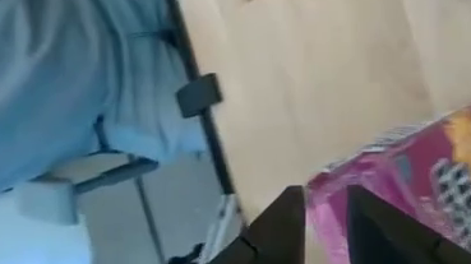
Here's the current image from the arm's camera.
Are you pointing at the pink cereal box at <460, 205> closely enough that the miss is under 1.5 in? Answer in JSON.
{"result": false}
